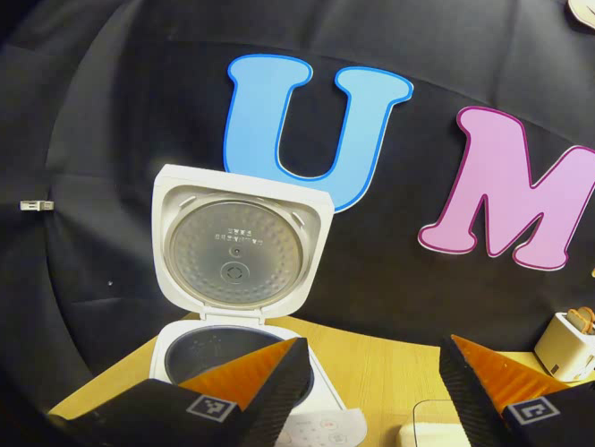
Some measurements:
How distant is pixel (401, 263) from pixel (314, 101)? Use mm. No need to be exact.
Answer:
approximately 378 millimeters
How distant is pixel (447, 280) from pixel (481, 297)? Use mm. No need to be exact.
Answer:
approximately 102 millimeters
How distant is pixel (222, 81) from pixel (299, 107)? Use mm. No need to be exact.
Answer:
approximately 172 millimeters
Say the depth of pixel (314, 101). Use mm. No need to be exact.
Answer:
approximately 452 millimeters
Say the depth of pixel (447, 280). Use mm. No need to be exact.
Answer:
approximately 506 millimeters
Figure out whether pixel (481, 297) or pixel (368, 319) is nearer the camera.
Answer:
pixel (481, 297)
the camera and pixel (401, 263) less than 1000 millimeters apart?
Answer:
yes
